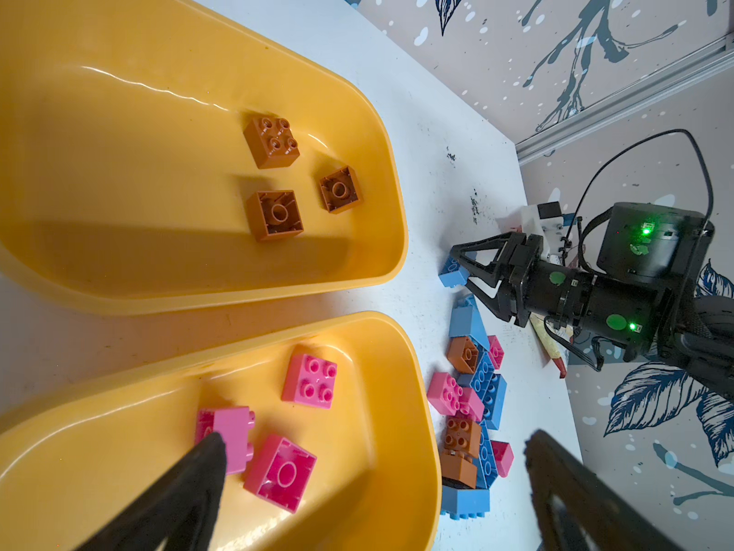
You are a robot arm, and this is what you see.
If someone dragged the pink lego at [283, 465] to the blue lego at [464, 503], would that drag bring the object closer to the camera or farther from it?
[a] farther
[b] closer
[a] farther
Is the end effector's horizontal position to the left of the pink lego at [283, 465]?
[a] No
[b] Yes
[a] No
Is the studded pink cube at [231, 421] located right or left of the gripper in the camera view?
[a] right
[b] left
[b] left
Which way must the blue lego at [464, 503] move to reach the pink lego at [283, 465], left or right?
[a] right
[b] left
[b] left
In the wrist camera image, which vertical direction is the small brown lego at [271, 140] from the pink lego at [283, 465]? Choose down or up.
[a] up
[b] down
[a] up
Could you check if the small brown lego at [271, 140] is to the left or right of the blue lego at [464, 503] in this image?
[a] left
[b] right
[a] left
